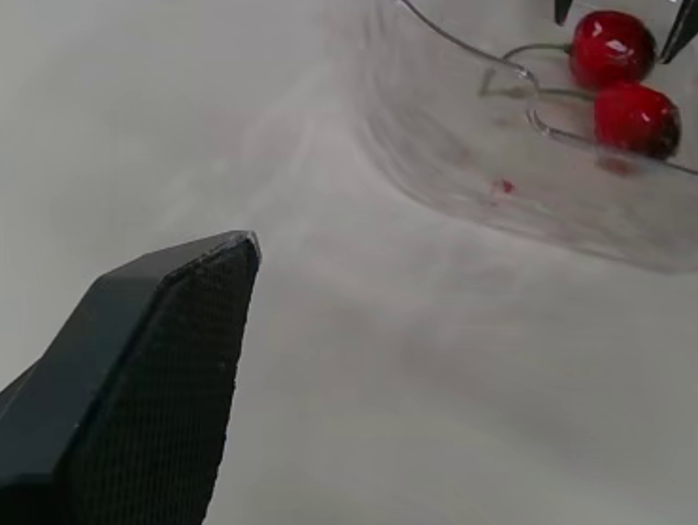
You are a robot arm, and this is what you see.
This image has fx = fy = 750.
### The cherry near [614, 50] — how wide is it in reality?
2.8 centimetres

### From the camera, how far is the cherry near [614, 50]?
25.2 centimetres

